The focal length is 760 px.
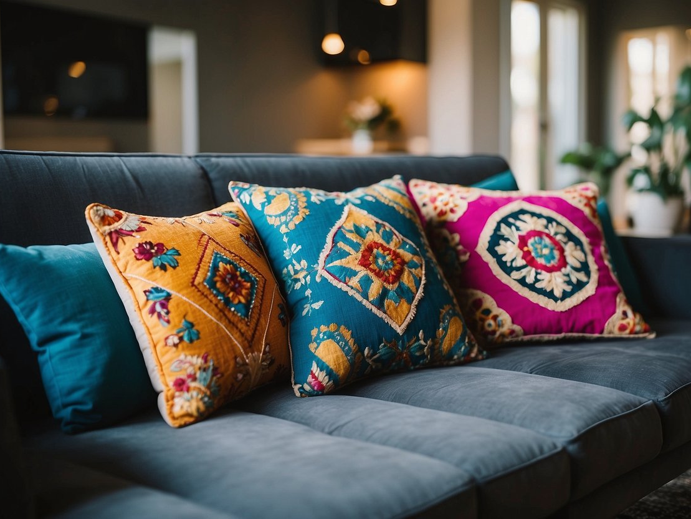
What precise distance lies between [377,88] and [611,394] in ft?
15.6

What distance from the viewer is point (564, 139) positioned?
283 inches

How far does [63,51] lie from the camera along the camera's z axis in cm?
426

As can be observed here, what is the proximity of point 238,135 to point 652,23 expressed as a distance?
14.4 ft

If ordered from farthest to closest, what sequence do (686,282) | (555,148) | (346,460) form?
(555,148), (686,282), (346,460)

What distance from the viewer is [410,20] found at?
528 centimetres

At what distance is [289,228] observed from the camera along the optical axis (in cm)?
146

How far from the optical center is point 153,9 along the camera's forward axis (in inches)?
182

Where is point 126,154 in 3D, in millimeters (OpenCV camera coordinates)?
(-482, -231, 1673)

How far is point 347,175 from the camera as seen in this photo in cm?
203

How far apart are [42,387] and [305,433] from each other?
0.49 meters

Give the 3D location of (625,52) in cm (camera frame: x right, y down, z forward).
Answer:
(269, -199, 735)

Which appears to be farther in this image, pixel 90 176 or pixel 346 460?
pixel 90 176

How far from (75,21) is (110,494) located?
3916mm

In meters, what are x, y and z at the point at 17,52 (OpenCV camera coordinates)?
(-1.74, -1.09, 4.02)

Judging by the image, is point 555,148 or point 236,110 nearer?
point 236,110

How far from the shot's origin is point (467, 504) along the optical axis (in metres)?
1.01

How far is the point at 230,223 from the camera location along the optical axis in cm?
143

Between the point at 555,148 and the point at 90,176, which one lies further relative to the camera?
the point at 555,148

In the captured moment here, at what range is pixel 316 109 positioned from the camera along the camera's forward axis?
582 centimetres

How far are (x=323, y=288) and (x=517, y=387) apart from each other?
0.39m

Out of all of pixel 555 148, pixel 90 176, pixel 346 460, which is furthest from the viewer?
pixel 555 148

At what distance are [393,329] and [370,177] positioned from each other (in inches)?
29.0
